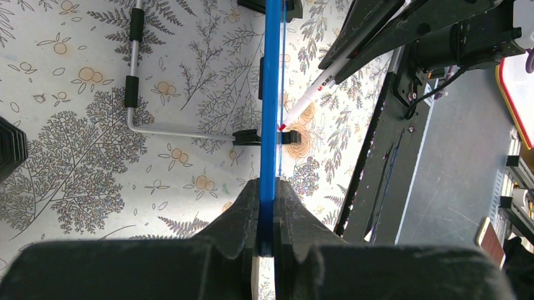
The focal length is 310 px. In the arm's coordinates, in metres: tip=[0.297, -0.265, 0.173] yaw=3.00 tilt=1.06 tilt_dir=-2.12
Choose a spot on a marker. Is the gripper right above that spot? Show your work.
Marker: pixel (394, 2)
Spot straight below the gripper: (170, 178)
Gap right in the image ~ 0.076 m
Gap up in the image ~ 0.109 m
Image right, in the arm's axes = (cos(yaw), sin(yaw)) = (cos(3.00), sin(3.00)) = (-0.990, 0.141)
Image up, in the arm's axes = (-sin(yaw), cos(yaw)) = (-0.141, -0.990)
Move = gap right * image right + gap up * image up = 0.076 * (-0.990, 0.141) + 0.109 * (-0.141, -0.990) = (-0.091, -0.097) m
Goal = tip + move = (0.297, -0.265) + (-0.091, -0.097) = (0.206, -0.362) m
Length of the move = sqrt((-0.091)**2 + (-0.097)**2) = 0.133 m
Lined up (within 0.02 m)? 0.133 >= 0.02, so no
